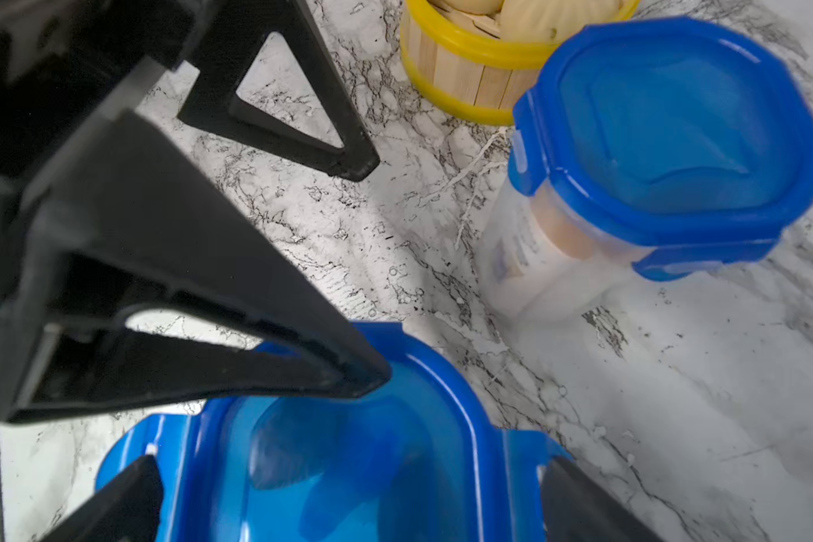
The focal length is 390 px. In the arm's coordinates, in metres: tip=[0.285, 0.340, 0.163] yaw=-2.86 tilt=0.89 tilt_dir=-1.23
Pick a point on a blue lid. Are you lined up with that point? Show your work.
Blue lid: pixel (670, 131)
Going straight down, the gripper lands at: (357, 480)
Offset right in the picture ≈ 0.103 m
Offset up in the picture ≈ 0.097 m
Picture right, in the arm's axes = (cos(yaw), sin(yaw)) = (cos(-2.86), sin(-2.86)) = (-0.961, -0.278)
Picture up, in the arm's axes = (-sin(yaw), cos(yaw)) = (0.278, -0.961)
Move = offset right × picture right + offset up × picture up = 0.103 × (-0.961, -0.278) + 0.097 × (0.278, -0.961) = (-0.072, -0.122) m
Goal = tip + move = (0.285, 0.340) + (-0.072, -0.122) = (0.213, 0.218) m
Length of the move = √((-0.072)² + (-0.122)²) = 0.142 m
Lined up (within 0.02 m)? 0.142 ≥ 0.02, so no
